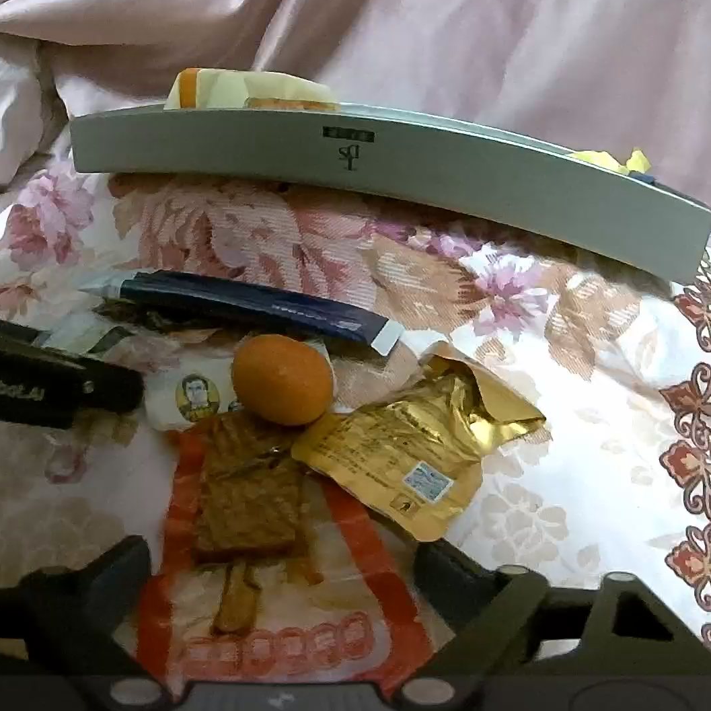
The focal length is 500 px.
To make space for a caption beside the gold foil packet near [418, 444], away from the brown snack, should the image be padded on the left or right edge?
Right
Seen from the camera, does reaching the gold foil packet near [418, 444] from its right put the hand between the small orange fruit near [282, 379] and the gold foil packet near [418, 444]?
No
If pixels are streamed from the bottom row upward, does the small orange fruit near [282, 379] arrive after the brown snack?
Yes
